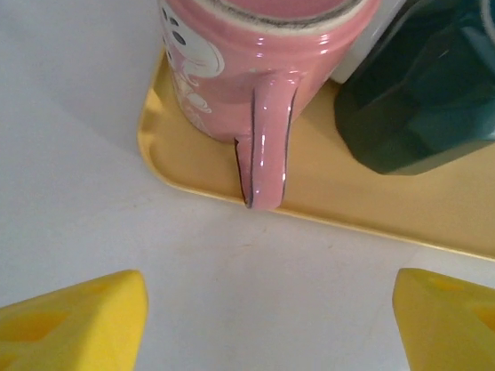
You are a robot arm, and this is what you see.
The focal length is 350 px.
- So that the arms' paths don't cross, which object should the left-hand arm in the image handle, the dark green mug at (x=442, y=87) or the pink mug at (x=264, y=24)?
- The pink mug.
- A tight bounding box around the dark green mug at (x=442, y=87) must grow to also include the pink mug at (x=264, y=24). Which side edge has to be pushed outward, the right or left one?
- Left.
